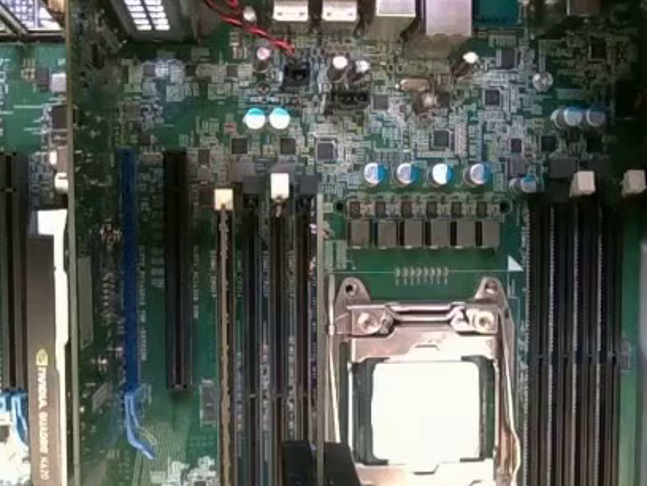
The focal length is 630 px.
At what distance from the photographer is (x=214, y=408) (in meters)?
0.239

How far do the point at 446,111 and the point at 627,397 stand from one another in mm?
138

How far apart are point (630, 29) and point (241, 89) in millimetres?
159

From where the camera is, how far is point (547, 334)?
0.844 ft

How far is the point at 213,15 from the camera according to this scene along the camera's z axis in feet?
0.769

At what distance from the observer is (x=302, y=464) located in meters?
0.132

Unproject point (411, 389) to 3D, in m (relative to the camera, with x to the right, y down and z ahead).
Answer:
(0.034, 0.057, 0.244)

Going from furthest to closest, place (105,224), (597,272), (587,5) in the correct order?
1. (597,272)
2. (587,5)
3. (105,224)

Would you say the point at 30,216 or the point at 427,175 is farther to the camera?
the point at 427,175

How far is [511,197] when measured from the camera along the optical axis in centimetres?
25.7

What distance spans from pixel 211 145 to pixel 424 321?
0.107 meters

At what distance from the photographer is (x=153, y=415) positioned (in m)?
0.236

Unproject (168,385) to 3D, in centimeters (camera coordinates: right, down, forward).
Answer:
(-5.9, 5.4, 23.1)

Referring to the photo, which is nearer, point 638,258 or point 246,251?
point 246,251

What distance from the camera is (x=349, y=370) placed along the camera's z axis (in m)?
0.242

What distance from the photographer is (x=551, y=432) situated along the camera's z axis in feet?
0.848

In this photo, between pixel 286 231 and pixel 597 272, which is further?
pixel 597 272

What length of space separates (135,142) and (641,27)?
8.18 inches

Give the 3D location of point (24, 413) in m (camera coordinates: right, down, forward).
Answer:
(-0.110, 0.063, 0.217)

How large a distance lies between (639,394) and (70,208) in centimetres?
23.3

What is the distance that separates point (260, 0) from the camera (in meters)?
0.235

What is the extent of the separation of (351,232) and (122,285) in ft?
0.288

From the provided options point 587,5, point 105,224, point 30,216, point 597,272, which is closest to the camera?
point 30,216
